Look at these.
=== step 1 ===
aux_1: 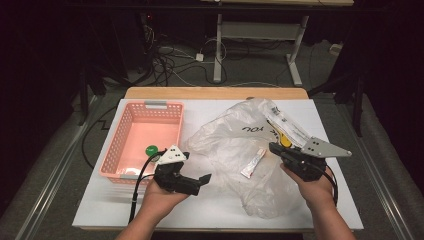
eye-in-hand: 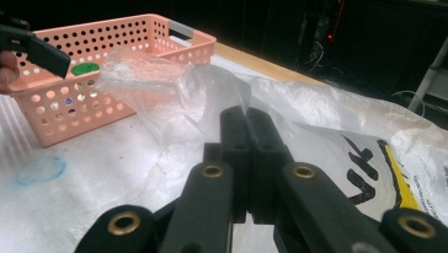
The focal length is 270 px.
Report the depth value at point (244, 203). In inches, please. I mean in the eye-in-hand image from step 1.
3.3
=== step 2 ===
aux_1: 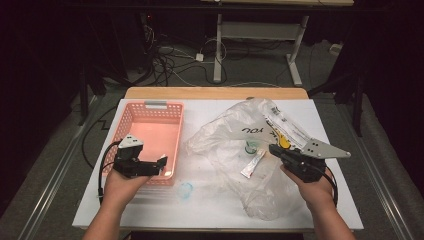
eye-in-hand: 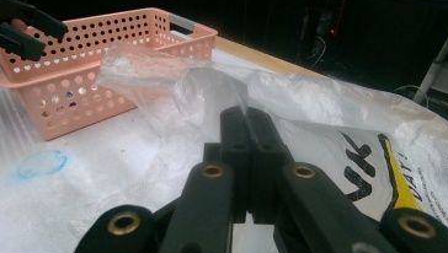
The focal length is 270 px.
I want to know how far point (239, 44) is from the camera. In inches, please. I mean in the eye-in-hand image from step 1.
59.6
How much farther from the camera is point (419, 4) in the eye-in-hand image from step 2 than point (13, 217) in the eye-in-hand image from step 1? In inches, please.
23.4
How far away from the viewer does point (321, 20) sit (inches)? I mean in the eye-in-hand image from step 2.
66.5
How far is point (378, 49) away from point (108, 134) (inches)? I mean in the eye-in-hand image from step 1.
63.4
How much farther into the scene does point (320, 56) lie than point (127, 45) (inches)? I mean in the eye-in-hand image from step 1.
49.5
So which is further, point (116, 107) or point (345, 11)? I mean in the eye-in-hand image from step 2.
point (345, 11)
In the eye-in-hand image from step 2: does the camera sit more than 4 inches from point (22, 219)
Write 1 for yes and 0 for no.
1
